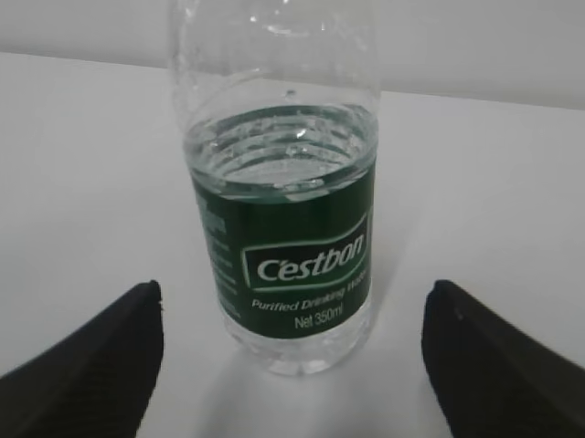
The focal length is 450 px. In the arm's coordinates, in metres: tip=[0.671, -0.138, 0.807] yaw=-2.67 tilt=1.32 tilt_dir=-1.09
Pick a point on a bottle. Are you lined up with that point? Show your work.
Bottle: pixel (282, 229)
Spot straight below the gripper: (296, 396)
Gap right in the picture ≈ -0.001 m
Gap up in the picture ≈ 0.012 m
Picture right, in the arm's axes = (cos(yaw), sin(yaw)) = (cos(-2.67), sin(-2.67)) = (-0.891, -0.454)
Picture up, in the arm's axes = (-sin(yaw), cos(yaw)) = (0.454, -0.891)
Move = gap right × picture right + gap up × picture up = -0.001 × (-0.891, -0.454) + 0.012 × (0.454, -0.891) = (0.006, -0.010) m
Goal = tip + move = (0.671, -0.138) + (0.006, -0.010) = (0.677, -0.148) m
Length of the move = √(0.006² + (-0.010)²) = 0.012 m
Lined up (within 0.02 m)? 0.012 < 0.02, so yes
